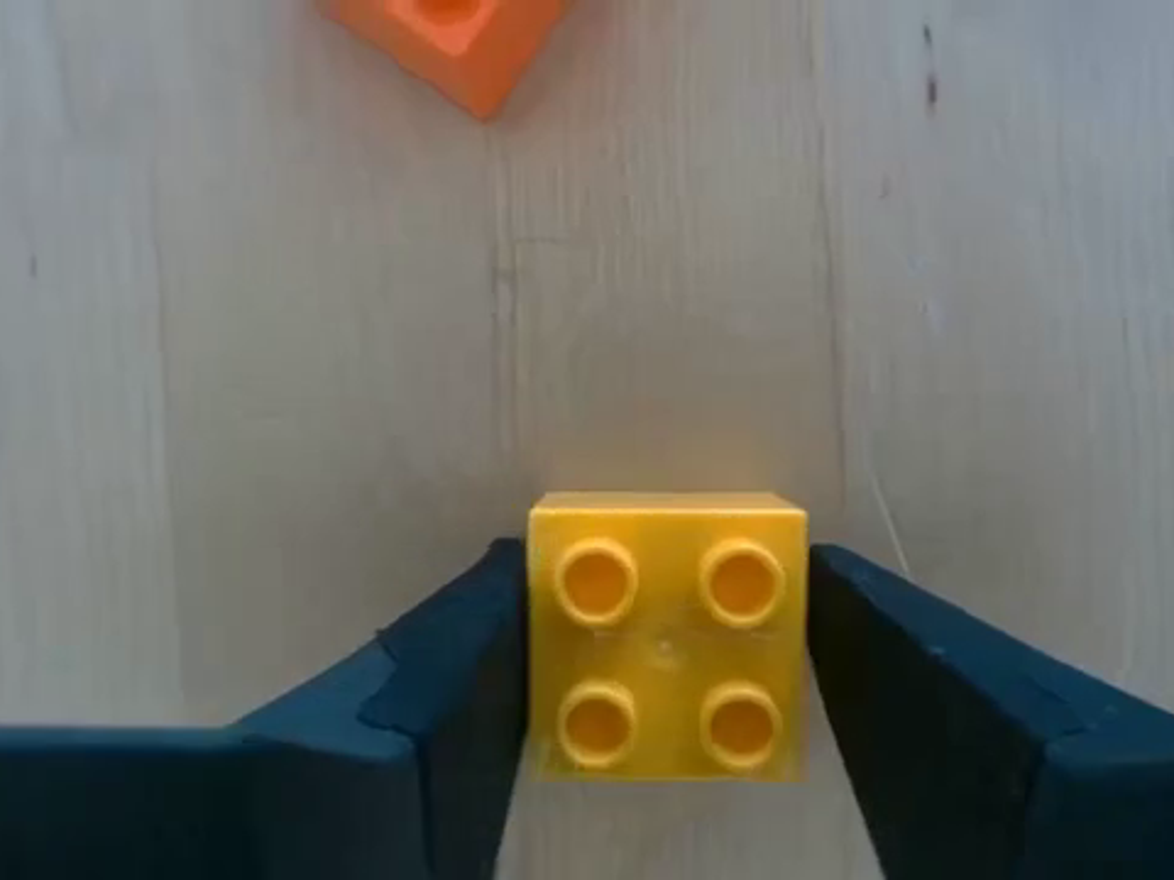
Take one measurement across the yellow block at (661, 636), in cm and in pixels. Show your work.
Physical size ≈ 3.0 cm
Endpoints: (529, 636), (805, 636)
Apparent size = 805 - 529 = 276 px
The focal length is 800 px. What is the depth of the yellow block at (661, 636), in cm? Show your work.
Depth = focal length · physical size / apparent size = 800 · 3.0 / 276 = 8.7 cm
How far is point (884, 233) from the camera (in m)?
0.10
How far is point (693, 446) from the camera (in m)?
0.10
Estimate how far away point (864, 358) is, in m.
0.10
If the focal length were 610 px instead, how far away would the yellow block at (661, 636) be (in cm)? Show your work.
Depth = focal length · physical size / apparent size = 610 · 3.0 / 276 = 6.6 cm
